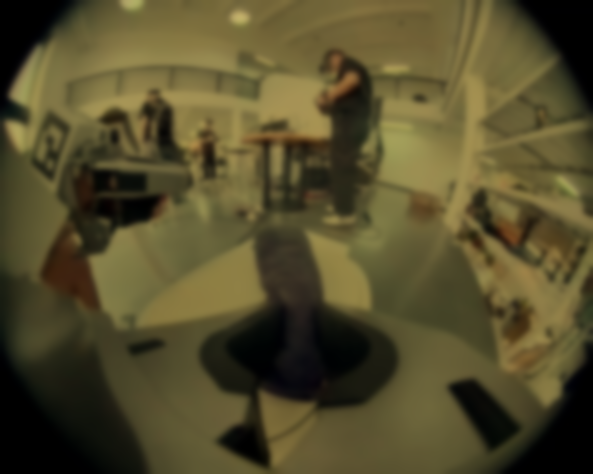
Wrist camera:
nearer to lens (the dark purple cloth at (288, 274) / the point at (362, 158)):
dark purple cloth at (288, 274)
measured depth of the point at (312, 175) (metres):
2.01
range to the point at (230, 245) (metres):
0.90
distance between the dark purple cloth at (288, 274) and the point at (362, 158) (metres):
2.61
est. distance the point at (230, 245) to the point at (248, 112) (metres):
5.55
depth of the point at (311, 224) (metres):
1.26
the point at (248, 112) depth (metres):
4.02
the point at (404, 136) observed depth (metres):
3.45
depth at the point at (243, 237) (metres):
1.00
